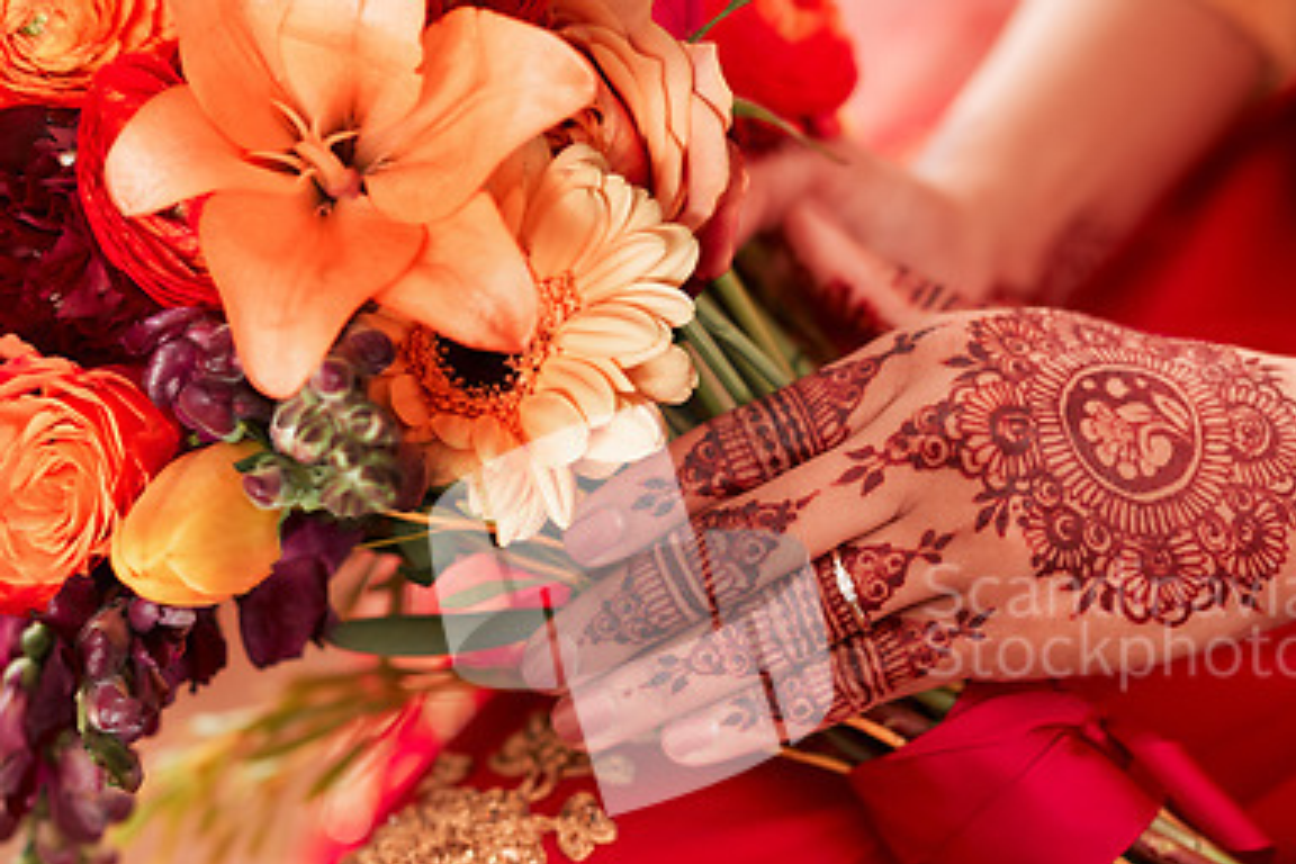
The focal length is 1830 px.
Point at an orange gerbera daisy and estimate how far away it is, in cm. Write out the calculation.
Location: (565, 352)
Edges: (484, 514), (632, 187)
Span in the image = sqrt((632 - 484)**2 + (514 - 187)**2) = 359 px
True span ~ 7.5 cm
Depth = focal length * true span / span in the image = 1830 * 7.5 / 359 = 38.2 cm
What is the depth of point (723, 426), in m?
0.434
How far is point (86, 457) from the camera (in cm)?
37.3
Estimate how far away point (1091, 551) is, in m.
0.428
